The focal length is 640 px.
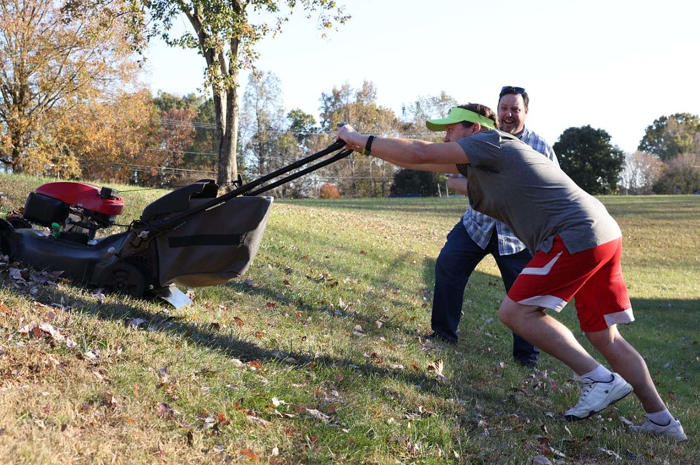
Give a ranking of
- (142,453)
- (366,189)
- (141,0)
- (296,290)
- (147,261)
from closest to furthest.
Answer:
(142,453) → (147,261) → (296,290) → (141,0) → (366,189)

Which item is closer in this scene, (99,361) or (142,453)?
(142,453)

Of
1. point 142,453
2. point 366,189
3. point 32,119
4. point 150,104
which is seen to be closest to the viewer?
point 142,453

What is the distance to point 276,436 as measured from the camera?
11.1 ft

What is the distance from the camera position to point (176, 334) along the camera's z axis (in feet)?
14.7

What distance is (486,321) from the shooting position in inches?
331

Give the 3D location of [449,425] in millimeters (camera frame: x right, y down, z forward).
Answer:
(620, 1198, 3980)

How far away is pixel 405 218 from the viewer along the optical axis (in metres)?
27.9

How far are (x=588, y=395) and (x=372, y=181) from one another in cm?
5580

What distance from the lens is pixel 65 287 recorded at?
489 centimetres

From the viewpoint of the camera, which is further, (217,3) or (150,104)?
(150,104)

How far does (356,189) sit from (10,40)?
37.2m

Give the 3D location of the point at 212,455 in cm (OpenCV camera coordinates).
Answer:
(-66, 107, 309)

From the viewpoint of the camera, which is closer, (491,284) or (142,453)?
(142,453)

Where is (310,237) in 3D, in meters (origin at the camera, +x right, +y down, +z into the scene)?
(-0.74, 0.09, 12.16)

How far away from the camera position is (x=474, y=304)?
9.70 m

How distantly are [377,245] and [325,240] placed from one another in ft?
7.81

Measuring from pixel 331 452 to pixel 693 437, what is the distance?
273cm

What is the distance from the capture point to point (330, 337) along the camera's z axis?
17.9 feet

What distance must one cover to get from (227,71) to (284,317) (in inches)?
462

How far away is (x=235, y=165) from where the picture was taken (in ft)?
56.7

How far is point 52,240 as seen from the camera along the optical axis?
5.29 meters

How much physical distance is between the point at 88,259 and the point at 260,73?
47.7 feet
